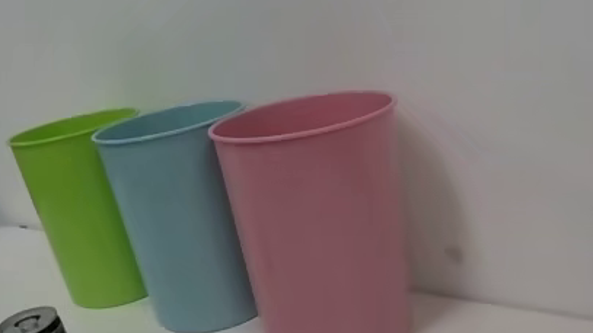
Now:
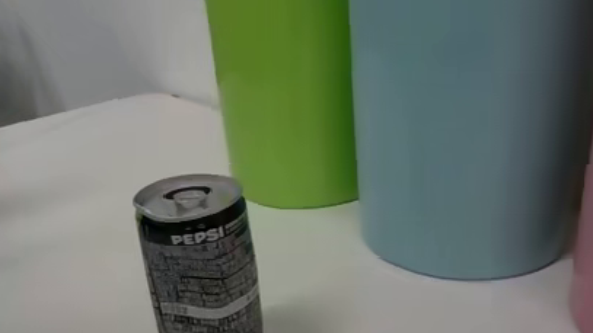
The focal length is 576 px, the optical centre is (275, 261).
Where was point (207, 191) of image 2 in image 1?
[38, 317]
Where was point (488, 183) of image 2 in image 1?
[207, 276]
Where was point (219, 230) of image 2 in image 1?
out of view
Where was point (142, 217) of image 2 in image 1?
out of view
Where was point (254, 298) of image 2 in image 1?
out of view
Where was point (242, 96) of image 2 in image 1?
[62, 241]
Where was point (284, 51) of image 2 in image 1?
[82, 211]
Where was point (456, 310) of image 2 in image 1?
out of view
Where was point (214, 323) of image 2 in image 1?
out of view
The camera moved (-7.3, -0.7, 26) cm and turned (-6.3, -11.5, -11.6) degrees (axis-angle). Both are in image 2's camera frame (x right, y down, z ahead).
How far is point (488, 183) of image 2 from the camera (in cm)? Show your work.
Same point in image 1: (207, 276)
Lens distortion: small
Without the rotation = (207, 276) rotated by (6.3, 11.5, 11.6) degrees = (327, 211)
Shift in x = 327 − 488 = -161 px
Pixels from centre = 327 − 275 = 52 px
Depth = (focal length × move right − pixels from centre × move ahead) / shift = (576 × (-7.3) − 52 × 26) / (-161) = (-4204.8 − 1352) / (-161) = -5556.8 / (-161) = 34.5 cm
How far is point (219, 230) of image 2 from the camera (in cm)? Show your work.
Same point in image 1: out of view, so can't triangulate
Estimated depth ≈ 26.0 cm
